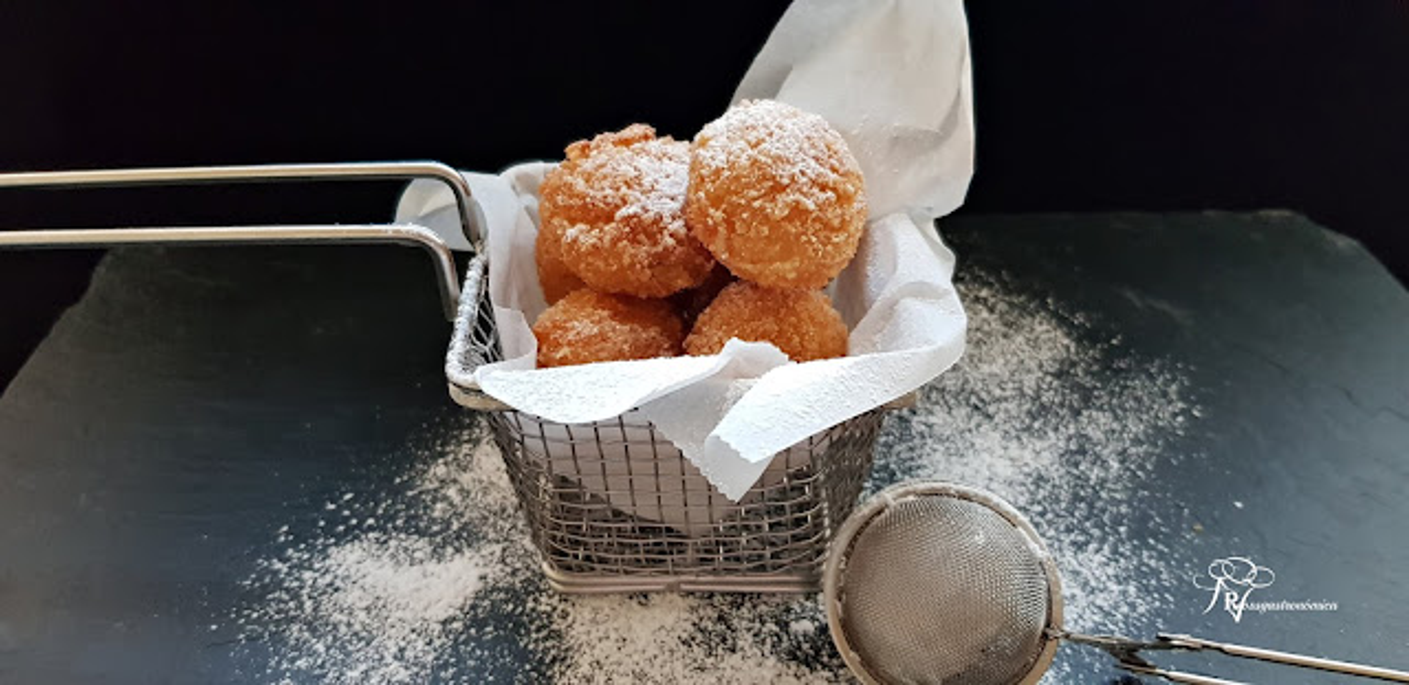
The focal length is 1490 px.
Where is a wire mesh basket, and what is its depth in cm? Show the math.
Location: (659, 492)
Endpoints: (452, 395), (826, 545)
Size in pixels = √((826 - 452)² + (545 - 395)²) = 403 px
Actual size ≈ 9.4 cm
Depth = focal length · actual size / size in pixels = 1490 · 9.4 / 403 = 34.8 cm
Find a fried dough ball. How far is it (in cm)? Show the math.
Location: (776, 194)
Endpoints: (721, 117), (833, 276)
Size in pixels = √((833 - 721)² + (276 - 117)²) = 194 px
Actual size ≈ 4.4 cm
Depth = focal length · actual size / size in pixels = 1490 · 4.4 / 194 = 33.8 cm
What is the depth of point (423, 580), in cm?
36.4
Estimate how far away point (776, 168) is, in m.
0.333
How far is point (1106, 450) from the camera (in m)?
0.399
